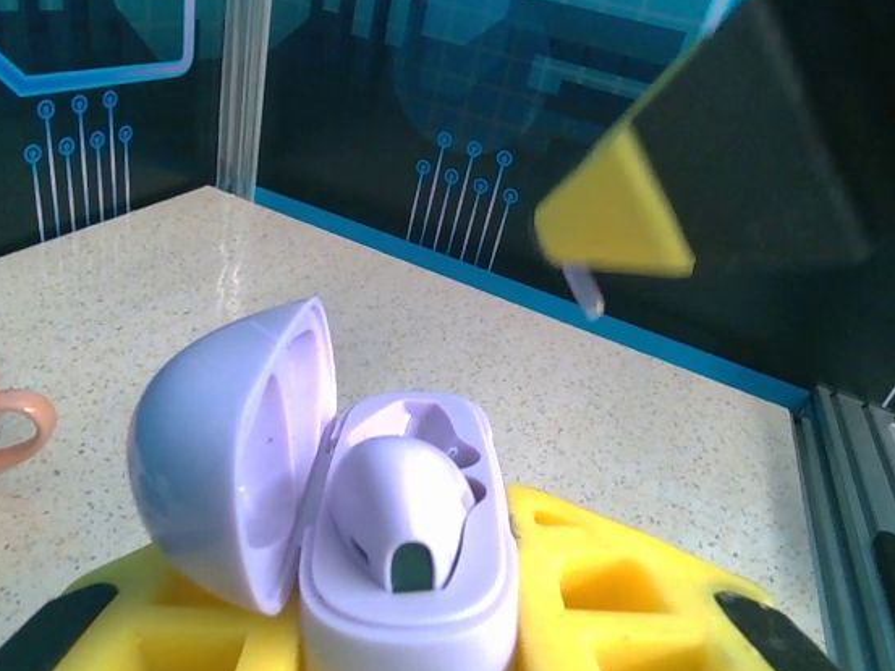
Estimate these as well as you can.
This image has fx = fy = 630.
Query: If the camera pans right, does the lilac charging case near x=237, y=440 leave the frame later or earlier than whatever is at the centre right now?
Result: earlier
Query: If this image were projected onto a see-through screen, is the lid on the left or right for viewers behind the screen?
Result: right
Query: For a person standing opposite the camera and facing it, which side of the lilac earbud near x=398, y=497 is the lid on from their point of view, left or right?
Result: right
Query: Panning which way, right or left, would bring the lilac charging case near x=237, y=440 through the centre of the view before it exits?
Result: left
